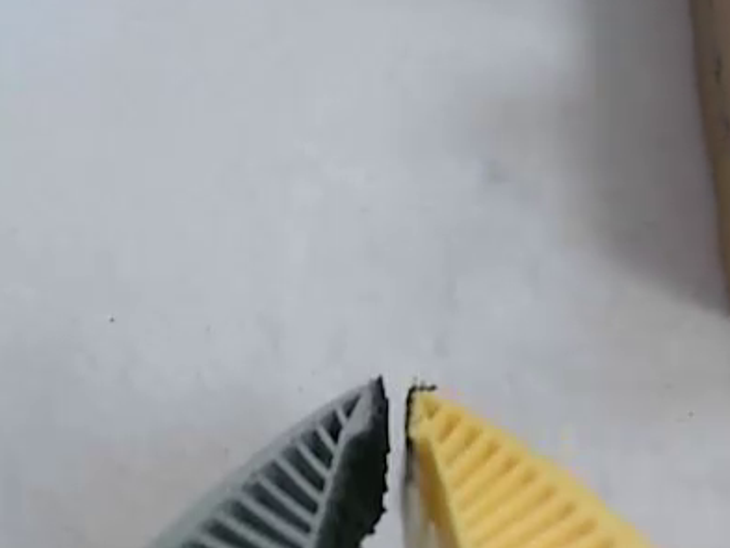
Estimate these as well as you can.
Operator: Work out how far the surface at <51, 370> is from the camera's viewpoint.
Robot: The depth is 22.6 cm.
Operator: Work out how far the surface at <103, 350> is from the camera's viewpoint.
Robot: The depth is 22.6 cm.
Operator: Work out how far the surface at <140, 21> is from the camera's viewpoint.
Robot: The depth is 29.9 cm.
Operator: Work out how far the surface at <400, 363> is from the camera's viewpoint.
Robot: The depth is 20.9 cm.
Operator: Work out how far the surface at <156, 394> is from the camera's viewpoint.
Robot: The depth is 21.5 cm.
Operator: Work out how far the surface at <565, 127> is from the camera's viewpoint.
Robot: The depth is 23.8 cm.
